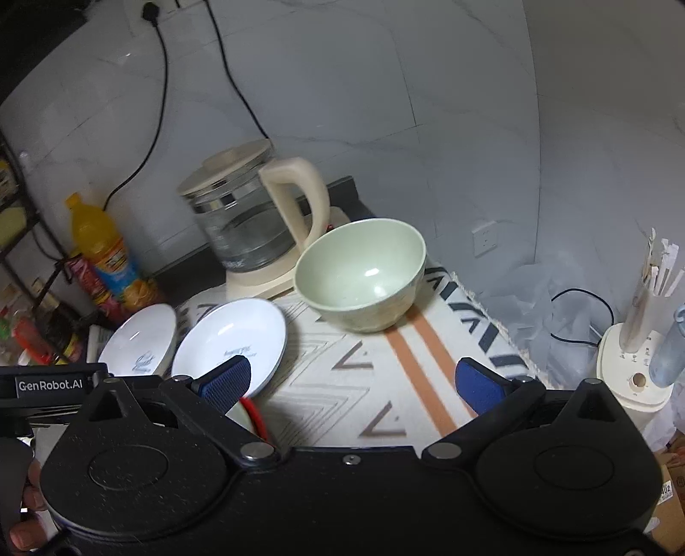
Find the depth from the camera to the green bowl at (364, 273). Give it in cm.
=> About 41.0 cm.
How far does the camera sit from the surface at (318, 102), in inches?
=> 19.6 in.
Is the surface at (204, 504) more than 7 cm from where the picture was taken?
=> no
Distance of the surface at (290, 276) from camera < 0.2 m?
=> no
